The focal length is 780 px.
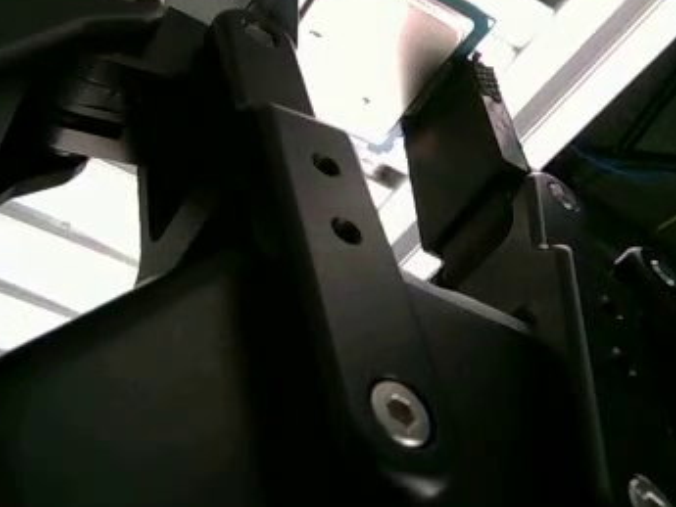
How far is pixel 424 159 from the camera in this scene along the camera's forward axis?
0.155m

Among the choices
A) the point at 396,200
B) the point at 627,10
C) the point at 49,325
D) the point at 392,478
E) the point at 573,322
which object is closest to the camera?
the point at 392,478

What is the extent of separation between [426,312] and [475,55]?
0.080m

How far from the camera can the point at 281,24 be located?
125mm

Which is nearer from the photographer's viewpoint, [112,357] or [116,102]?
[112,357]

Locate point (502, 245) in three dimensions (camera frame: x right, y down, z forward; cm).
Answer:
(2.6, -0.1, 12.5)

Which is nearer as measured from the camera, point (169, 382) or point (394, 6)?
point (169, 382)

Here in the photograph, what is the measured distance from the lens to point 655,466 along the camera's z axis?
0.083m

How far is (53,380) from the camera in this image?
6.3 centimetres

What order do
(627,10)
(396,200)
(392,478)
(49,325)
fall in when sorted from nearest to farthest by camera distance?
1. (392,478)
2. (627,10)
3. (396,200)
4. (49,325)

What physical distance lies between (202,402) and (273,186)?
0.088 feet

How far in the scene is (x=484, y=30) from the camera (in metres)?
0.149

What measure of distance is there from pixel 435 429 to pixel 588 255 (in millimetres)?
54

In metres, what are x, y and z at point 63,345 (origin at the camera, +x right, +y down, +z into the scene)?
(-0.024, 0.008, 0.067)

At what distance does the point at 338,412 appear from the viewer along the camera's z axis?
0.218ft

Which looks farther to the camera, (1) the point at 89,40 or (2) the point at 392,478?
(1) the point at 89,40

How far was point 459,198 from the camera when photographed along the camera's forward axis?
0.466 ft

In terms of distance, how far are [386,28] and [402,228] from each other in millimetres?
144

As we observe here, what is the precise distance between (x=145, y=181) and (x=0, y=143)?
2.2 centimetres

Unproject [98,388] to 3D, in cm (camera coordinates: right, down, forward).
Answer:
(-2.0, 1.1, 6.5)

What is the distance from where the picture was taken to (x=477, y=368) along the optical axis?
0.294 ft

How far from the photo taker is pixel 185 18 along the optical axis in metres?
0.119
